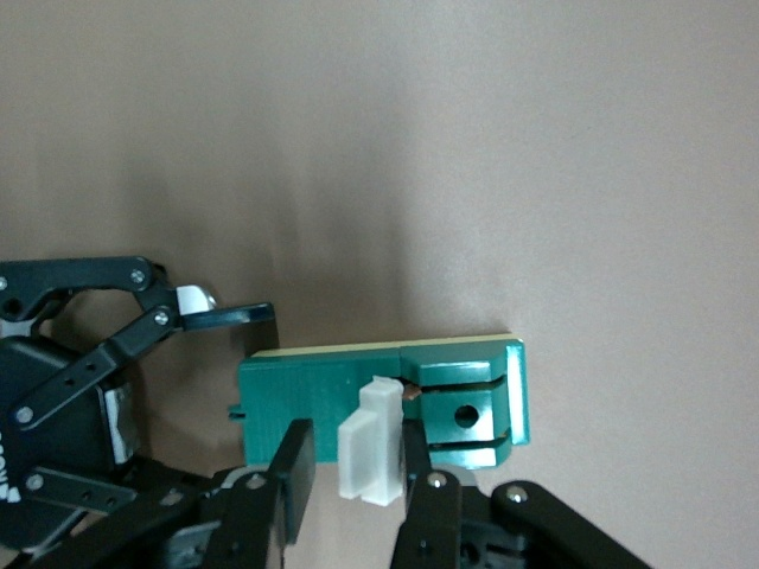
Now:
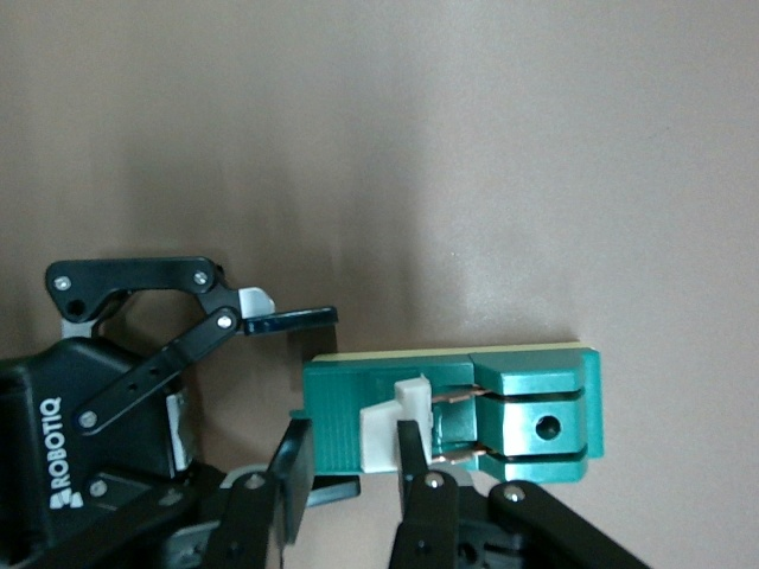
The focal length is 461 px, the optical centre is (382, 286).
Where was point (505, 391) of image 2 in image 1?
[425, 379]
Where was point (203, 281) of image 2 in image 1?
[140, 280]
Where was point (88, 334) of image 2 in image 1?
[27, 333]
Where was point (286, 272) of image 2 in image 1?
[228, 270]
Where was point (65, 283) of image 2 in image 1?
[2, 283]
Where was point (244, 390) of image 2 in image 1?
[190, 386]
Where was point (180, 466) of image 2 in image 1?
[120, 459]
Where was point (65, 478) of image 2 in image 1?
[2, 473]
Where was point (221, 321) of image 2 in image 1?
[158, 318]
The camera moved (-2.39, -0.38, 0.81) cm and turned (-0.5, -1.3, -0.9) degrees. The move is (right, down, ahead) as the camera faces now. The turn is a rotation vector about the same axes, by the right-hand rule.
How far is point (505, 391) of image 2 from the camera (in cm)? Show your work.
In image 1: (425, 379)
Lens distortion: small
Without the rotation = (425, 379) rotated by (0.5, 1.3, 0.9) degrees = (434, 376)
Parallax in x = 434 - 505 = -71 px
Pixels from centre = 434 - 382 = 52 px
Depth = (focal length * move right - pixels from centre * move ahead) / parallax = (461 * (-2.39) - 52 * 0.81) / (-71) = (-1101.79 - 42.12) / (-71) = -1143.91 / (-71) = 16.1 cm
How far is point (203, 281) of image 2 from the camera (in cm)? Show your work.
In image 1: (140, 280)
Lens distortion: small
Without the rotation = (140, 280) rotated by (0.5, 1.3, 0.9) degrees = (153, 272)
Parallax in x = 153 - 203 = -50 px
Pixels from centre = 153 - 382 = -229 px
Depth = (focal length * move right - pixels from centre * move ahead) / parallax = (461 * (-2.39) - (-229) * 0.81) / (-50) = (-1101.79 - (-185.49)) / (-50) = -916.3 / (-50) = 18.3 cm
